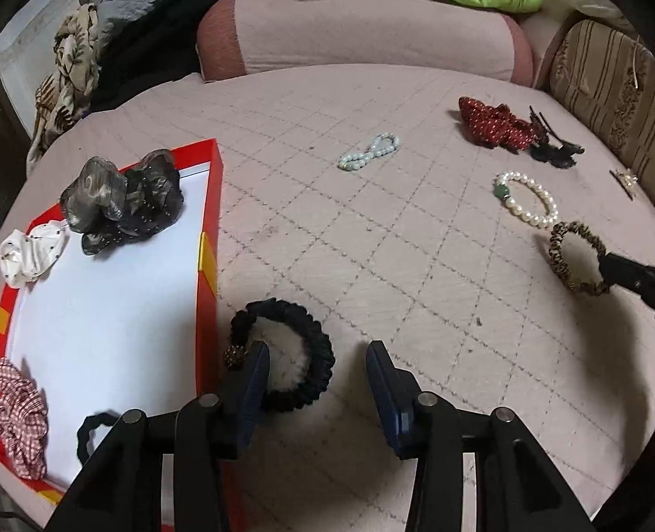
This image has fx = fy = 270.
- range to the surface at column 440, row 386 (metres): 0.114
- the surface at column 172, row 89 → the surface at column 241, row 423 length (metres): 0.593
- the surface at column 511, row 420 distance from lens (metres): 0.058
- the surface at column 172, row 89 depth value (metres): 0.388
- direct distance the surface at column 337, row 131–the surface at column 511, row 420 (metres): 0.259
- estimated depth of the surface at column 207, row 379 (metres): 0.098
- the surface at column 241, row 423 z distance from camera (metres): 0.067
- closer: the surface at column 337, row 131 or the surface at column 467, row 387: surface at column 467, row 387
